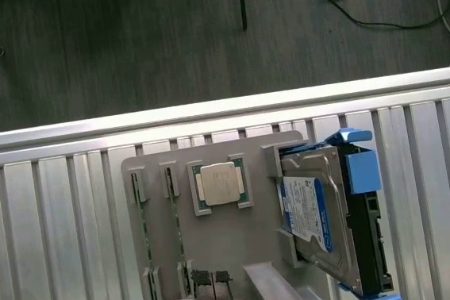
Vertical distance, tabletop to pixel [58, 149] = 0 mm.
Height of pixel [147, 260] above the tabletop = 17 mm.
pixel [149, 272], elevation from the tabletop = 27 mm.
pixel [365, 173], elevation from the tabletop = 161 mm.
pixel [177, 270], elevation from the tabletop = 23 mm.
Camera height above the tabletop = 359 mm.
